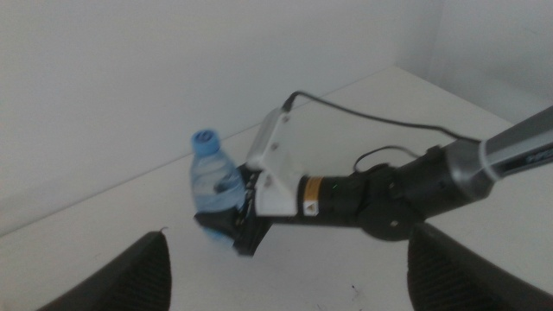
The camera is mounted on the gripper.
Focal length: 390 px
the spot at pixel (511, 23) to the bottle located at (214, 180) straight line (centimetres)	70
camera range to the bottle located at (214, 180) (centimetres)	44
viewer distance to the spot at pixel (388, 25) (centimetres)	83
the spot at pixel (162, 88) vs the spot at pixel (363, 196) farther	spot at pixel (162, 88)
